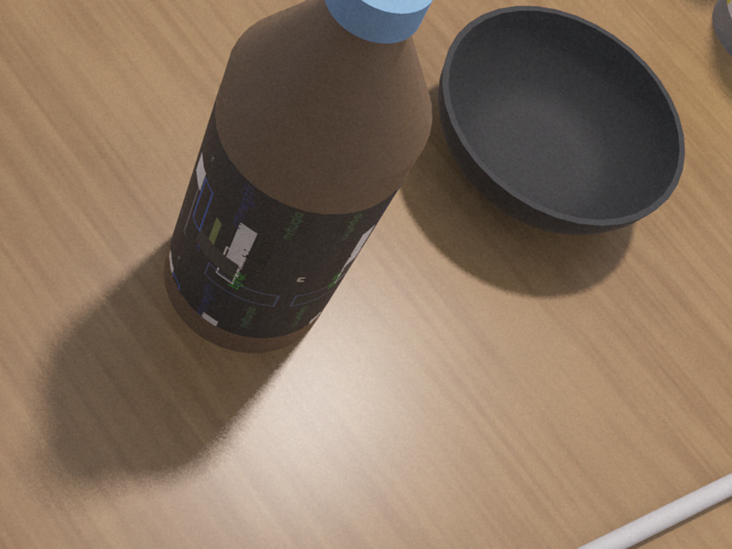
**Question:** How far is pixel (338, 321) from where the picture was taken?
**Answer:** 47.0 centimeters

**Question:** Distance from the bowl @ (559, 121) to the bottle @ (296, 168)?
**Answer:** 25.5 centimeters

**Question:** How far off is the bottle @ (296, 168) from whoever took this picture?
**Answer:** 33.8 centimeters

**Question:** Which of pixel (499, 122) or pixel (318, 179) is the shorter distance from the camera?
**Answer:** pixel (318, 179)

